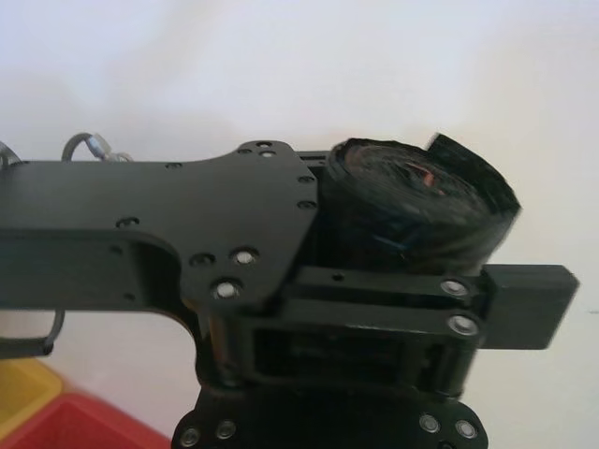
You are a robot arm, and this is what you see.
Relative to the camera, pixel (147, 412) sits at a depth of 0.342 meters.
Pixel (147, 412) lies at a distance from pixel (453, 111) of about 0.358 meters.
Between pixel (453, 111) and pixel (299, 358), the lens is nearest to pixel (299, 358).
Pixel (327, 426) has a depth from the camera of 0.100 meters.
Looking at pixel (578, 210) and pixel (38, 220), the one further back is pixel (578, 210).
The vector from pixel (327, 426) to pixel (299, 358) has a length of 0.028 meters.
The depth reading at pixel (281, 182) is 0.115 meters.
